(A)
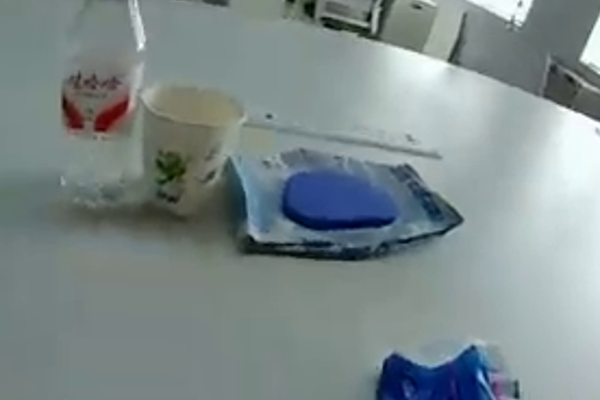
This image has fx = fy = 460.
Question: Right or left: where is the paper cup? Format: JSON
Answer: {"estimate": "left"}

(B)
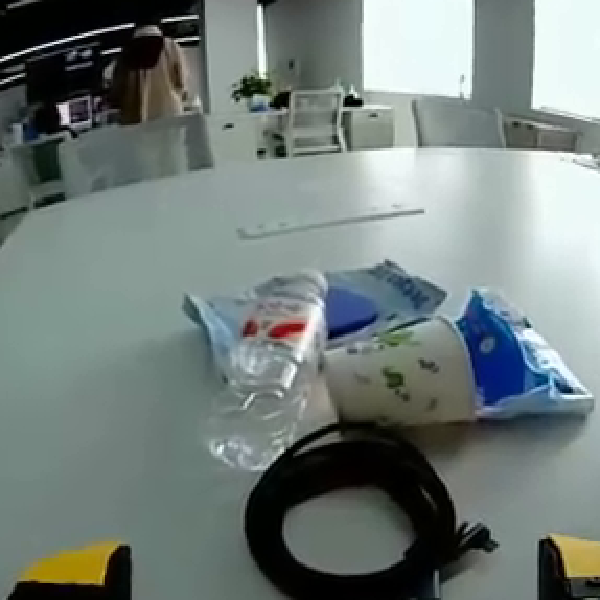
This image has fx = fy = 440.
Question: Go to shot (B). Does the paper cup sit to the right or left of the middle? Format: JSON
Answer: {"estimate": "right"}

